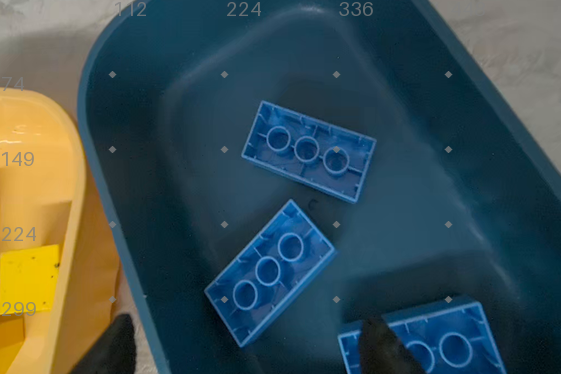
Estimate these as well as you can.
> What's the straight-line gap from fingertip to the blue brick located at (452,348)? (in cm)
12.1 centimeters
